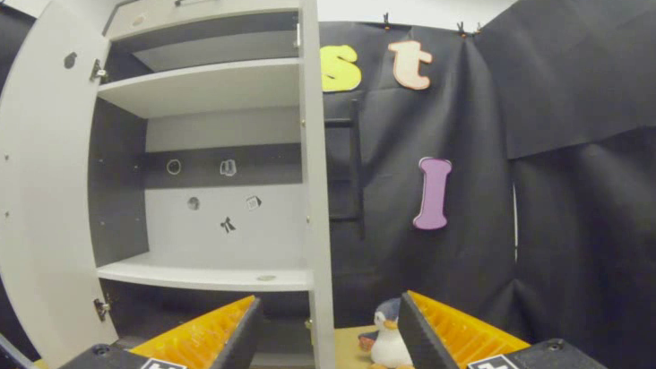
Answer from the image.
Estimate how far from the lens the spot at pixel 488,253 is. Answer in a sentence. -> The spot at pixel 488,253 sits about 101.1 centimetres away.
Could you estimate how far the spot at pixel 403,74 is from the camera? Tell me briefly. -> 105.9 centimetres or so.
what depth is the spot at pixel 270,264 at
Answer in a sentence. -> I'd estimate 66.0 centimetres.
